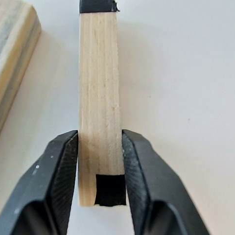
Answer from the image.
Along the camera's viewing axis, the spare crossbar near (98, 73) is 4.2 in out.
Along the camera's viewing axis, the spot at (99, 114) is 3.8 in out.
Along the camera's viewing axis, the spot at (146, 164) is 2.5 in out.
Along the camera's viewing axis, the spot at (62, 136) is 3.2 in out.
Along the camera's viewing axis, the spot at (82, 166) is 3.5 in out.
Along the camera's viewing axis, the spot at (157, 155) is 2.7 in out.
